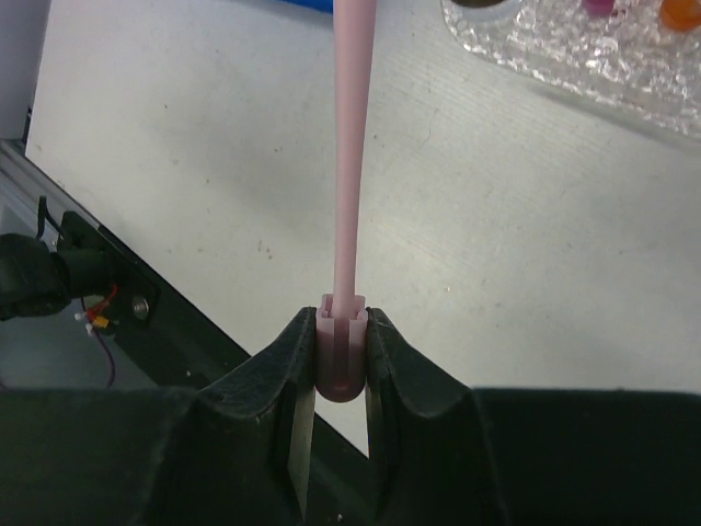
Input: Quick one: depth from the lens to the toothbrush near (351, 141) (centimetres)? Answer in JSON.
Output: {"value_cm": 11.5}
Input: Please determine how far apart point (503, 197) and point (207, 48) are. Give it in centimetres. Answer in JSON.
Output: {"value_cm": 33.9}
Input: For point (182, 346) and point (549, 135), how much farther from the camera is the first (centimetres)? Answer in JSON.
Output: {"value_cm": 21.4}
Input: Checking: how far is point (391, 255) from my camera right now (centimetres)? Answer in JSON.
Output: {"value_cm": 38.8}
